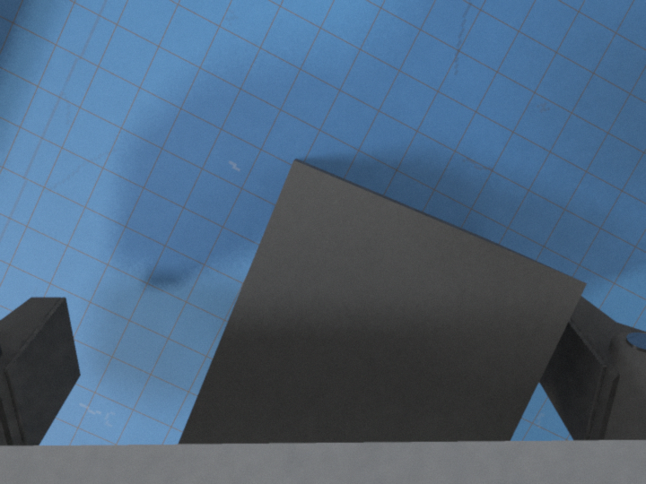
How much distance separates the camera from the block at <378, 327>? Roughly 8.0 centimeters.
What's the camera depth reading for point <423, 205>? Roughly 12.1 centimeters.
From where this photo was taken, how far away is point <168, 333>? Roughly 12.3 centimeters.
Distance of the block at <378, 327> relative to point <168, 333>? Roughly 6.0 centimeters.
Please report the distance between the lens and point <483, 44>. Roughly 11.7 centimeters.
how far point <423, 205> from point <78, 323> Roughly 7.7 centimeters.
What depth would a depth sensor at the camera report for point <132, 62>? Roughly 11.5 centimeters.
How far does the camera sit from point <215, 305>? Roughly 12.3 centimeters.
